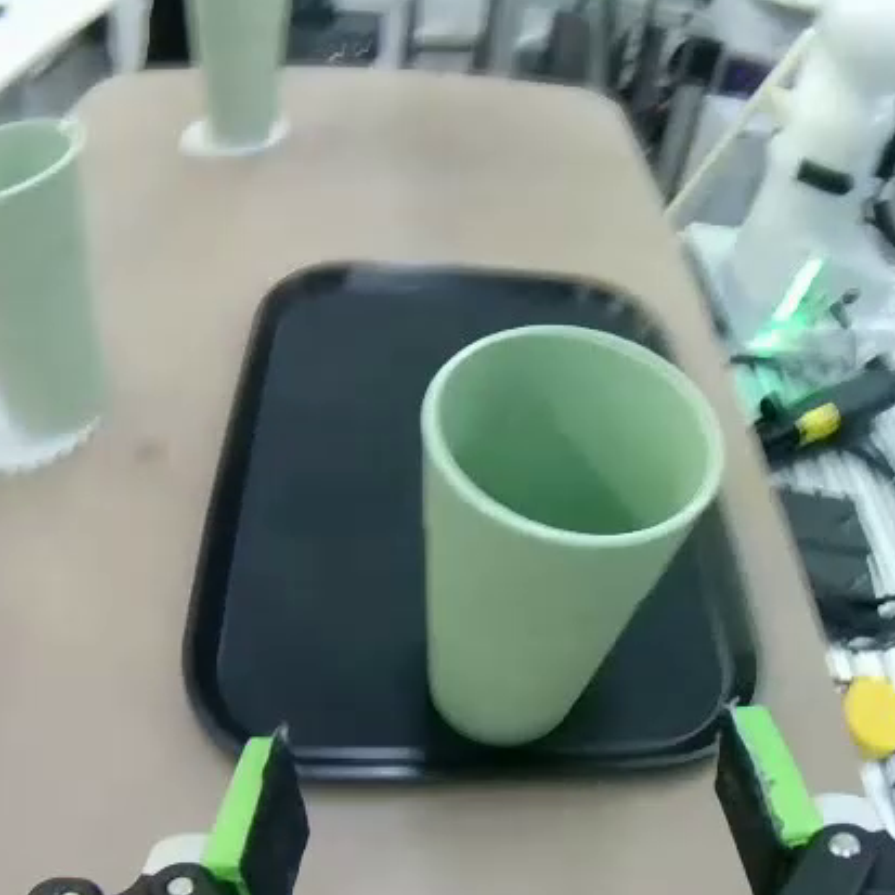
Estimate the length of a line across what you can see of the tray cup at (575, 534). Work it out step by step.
True span ≈ 7.7 cm
Opposite edges: (426, 538), (690, 532)
Span in the image = √((690 - 426)² + (538 - 532)²) = 264 px
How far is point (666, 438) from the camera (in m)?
0.251
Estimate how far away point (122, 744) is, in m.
0.289
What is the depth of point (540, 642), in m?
0.233
